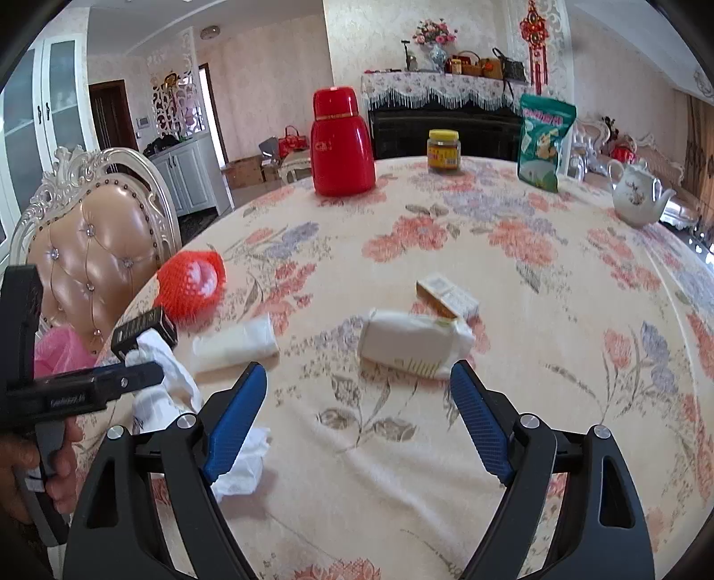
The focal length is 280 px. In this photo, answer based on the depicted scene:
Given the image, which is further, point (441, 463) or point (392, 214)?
point (392, 214)

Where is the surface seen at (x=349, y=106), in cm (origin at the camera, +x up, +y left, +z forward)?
(37.3, 1.9, 45.4)

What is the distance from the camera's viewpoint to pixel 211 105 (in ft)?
9.417

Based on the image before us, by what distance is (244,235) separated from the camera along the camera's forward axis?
1.530 feet

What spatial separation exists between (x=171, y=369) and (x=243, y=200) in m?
3.491

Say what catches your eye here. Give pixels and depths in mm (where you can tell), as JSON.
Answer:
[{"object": "green pouch", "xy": [545, 138], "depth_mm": 464}, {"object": "crushed white paper cup", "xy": [415, 344], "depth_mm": 202}, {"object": "yellow-lidded jar", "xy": [443, 150], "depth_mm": 587}, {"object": "small box", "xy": [446, 299], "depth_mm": 265}, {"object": "red thermos", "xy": [342, 147], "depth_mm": 487}, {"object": "white teapot", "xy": [638, 196]}]

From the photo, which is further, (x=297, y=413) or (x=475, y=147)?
(x=475, y=147)

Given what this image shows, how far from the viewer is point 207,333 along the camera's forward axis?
0.281 meters

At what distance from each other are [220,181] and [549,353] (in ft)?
11.535

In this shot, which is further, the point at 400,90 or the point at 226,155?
the point at 226,155

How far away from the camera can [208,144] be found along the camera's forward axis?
8.002 ft

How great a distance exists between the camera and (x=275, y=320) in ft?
0.949

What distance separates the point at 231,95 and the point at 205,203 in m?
1.817

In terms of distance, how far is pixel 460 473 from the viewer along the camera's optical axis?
15.2 centimetres

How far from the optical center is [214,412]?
0.081 metres

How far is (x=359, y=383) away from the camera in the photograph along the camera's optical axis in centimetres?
22.1

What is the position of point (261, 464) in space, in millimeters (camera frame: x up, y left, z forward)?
(-116, 67, 154)

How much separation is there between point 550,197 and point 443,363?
0.561 m
